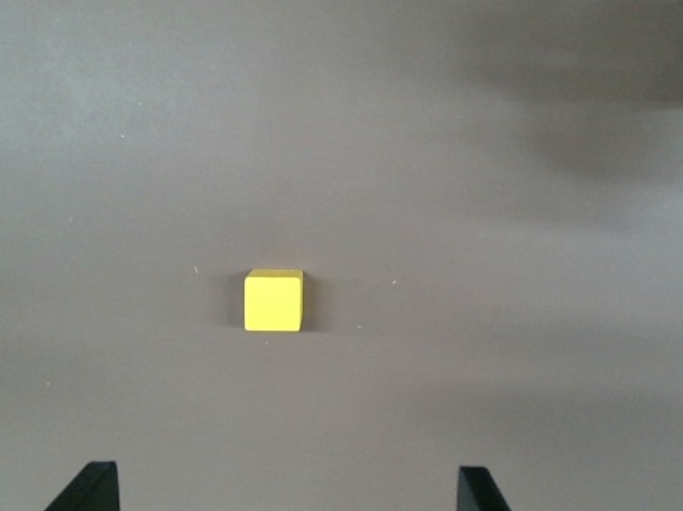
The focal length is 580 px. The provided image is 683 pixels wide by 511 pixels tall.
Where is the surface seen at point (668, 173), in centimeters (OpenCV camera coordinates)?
(30.8, -7.7, 54.7)

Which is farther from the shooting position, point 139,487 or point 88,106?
point 139,487

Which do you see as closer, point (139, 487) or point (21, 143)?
point (21, 143)

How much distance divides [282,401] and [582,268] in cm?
32.1

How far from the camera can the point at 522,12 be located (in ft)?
1.736

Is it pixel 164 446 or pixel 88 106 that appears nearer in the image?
pixel 88 106

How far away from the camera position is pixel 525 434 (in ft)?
1.902

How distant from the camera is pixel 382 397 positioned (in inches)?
22.67

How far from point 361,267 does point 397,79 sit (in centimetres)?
17.8

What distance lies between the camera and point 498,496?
127 mm

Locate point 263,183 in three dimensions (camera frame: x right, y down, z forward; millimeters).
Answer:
(-75, -68, 550)

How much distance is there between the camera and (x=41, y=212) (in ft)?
1.817

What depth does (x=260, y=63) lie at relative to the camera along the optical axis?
53.6cm

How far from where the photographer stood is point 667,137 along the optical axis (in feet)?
1.781

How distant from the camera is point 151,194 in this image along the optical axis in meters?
0.551

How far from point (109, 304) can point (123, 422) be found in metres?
0.123

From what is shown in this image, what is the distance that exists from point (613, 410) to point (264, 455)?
355 millimetres
